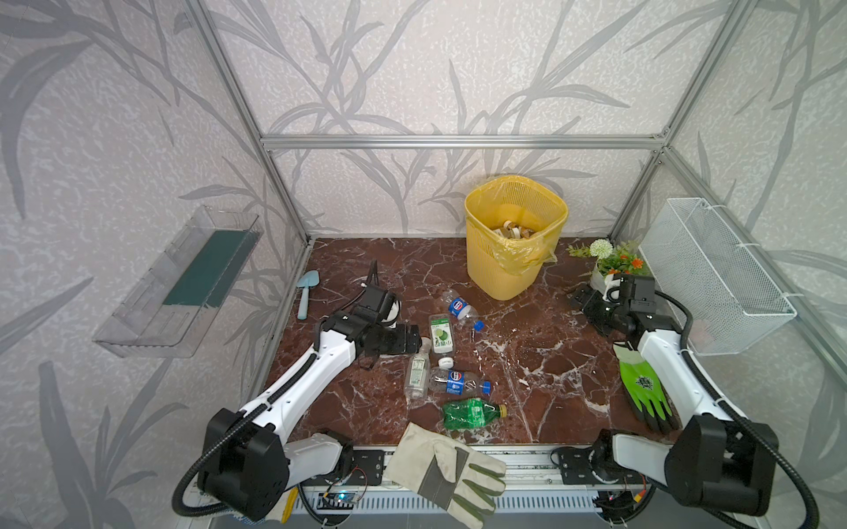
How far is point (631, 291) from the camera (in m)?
0.667
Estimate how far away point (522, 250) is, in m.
0.802
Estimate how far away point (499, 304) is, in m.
1.047
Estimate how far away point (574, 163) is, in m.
1.061
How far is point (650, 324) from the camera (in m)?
0.589
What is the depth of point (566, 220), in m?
0.879
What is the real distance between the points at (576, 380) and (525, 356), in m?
0.147
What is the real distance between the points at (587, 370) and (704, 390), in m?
0.463
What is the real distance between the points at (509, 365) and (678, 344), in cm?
45.2
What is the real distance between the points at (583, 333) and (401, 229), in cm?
74.2
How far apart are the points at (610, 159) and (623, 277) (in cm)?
53.9
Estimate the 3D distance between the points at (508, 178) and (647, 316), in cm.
55.6
